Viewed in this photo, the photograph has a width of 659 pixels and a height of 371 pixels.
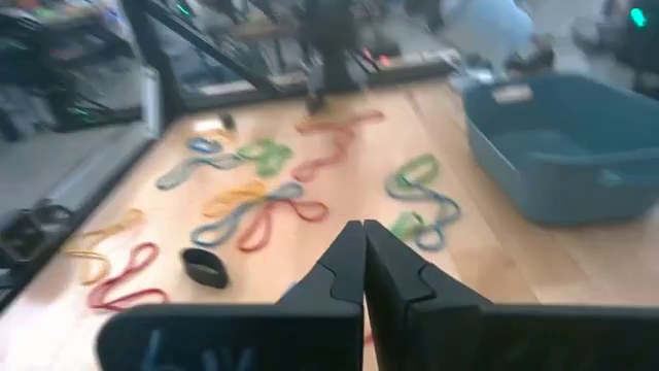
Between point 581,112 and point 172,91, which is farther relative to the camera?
point 172,91

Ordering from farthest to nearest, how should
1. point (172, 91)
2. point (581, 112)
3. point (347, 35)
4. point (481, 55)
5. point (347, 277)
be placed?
1. point (172, 91)
2. point (347, 35)
3. point (481, 55)
4. point (581, 112)
5. point (347, 277)

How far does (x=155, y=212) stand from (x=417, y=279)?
418 millimetres

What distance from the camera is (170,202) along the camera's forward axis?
0.429 meters

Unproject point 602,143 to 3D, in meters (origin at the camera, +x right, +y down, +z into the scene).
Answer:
(0.304, -0.046, 0.365)

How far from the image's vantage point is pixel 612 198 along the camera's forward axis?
0.906 feet

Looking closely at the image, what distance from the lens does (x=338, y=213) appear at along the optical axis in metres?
0.362

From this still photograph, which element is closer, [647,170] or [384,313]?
[384,313]

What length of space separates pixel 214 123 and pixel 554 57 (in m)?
0.687

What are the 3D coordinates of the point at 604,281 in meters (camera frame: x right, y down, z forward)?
(0.208, 0.072, 0.248)

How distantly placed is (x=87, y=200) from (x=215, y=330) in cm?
53.1

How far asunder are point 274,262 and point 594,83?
40.0 cm

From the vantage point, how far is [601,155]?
14.45 inches

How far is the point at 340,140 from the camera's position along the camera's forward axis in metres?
0.512

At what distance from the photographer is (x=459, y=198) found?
0.355 m

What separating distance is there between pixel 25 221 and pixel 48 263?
0.166 ft

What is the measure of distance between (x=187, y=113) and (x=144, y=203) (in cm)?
35.1

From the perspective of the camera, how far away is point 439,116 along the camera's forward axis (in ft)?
1.764

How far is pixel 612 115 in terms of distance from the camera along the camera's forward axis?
0.351 meters

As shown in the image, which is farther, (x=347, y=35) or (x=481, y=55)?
(x=347, y=35)

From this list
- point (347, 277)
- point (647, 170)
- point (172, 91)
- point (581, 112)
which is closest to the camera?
point (347, 277)

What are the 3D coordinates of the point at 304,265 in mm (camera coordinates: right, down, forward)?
(-21, 73, 304)

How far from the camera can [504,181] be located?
1.121ft
